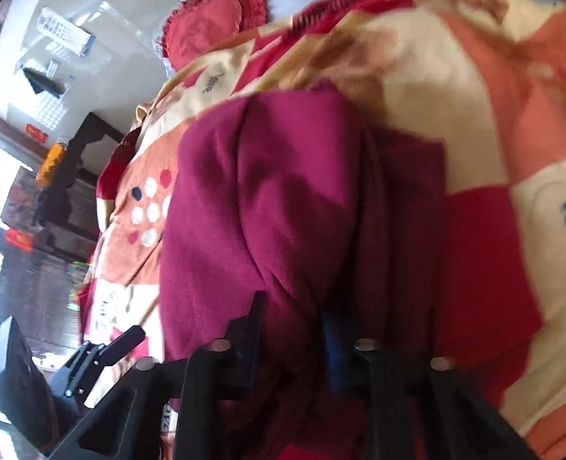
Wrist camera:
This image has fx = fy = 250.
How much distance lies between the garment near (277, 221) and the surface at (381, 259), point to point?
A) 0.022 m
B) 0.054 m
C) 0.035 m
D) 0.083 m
B
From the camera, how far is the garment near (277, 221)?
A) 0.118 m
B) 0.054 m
A
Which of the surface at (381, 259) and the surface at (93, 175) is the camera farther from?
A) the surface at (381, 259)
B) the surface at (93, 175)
B
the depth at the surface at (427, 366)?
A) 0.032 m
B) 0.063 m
B
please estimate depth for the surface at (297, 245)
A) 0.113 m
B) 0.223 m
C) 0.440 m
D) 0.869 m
A
